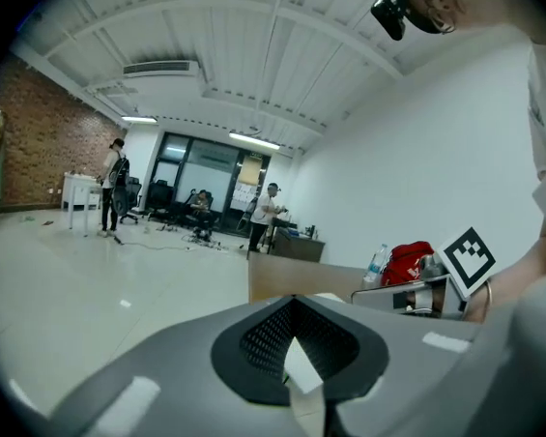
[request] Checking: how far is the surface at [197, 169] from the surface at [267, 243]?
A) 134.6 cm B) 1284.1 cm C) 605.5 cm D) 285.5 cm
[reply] D
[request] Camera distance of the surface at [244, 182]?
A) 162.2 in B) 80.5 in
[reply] A
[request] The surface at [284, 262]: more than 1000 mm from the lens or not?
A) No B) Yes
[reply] A
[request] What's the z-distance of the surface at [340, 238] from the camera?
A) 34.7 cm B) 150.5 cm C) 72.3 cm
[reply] B
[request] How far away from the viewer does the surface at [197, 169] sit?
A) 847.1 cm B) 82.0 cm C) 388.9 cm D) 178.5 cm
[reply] C
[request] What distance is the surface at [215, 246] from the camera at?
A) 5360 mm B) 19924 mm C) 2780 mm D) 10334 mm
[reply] C
